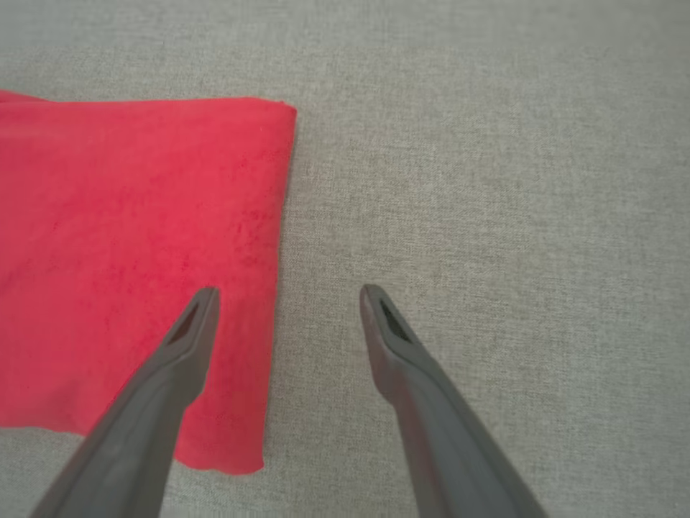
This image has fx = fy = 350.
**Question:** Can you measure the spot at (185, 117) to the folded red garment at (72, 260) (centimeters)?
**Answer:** 8.6 centimeters.

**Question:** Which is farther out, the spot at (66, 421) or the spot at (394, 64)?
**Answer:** The spot at (394, 64).

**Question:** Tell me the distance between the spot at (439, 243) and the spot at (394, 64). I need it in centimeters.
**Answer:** 10.8 centimeters.

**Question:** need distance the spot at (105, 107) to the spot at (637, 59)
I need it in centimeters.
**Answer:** 29.1 centimeters.

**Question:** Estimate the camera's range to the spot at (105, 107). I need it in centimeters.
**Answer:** 16.6 centimeters.

